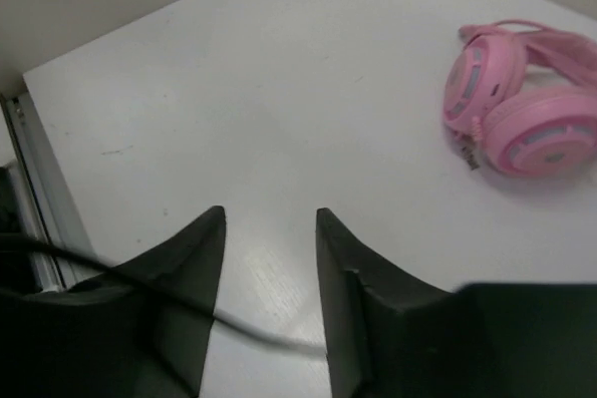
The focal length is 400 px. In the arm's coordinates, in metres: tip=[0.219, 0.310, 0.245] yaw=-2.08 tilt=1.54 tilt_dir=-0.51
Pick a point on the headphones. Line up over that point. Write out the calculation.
Headphones: pixel (538, 132)
Going straight down, the gripper lands at: (315, 357)
Error right in the image ≈ 0.206 m
Error up in the image ≈ 0.155 m
Image right, in the arm's axes = (cos(yaw), sin(yaw)) = (cos(-2.08), sin(-2.08)) = (-0.487, -0.873)
Image up, in the arm's axes = (-sin(yaw), cos(yaw)) = (0.873, -0.487)
Move = error right × image right + error up × image up = 0.206 × (-0.487, -0.873) + 0.155 × (0.873, -0.487) = (0.035, -0.255) m
Goal = tip + move = (0.219, 0.310) + (0.035, -0.255) = (0.254, 0.055) m
Distance to move = √(0.035² + (-0.255)²) = 0.257 m
Lined up before moving (within 0.02 m)? 0.257 ≥ 0.02, so no
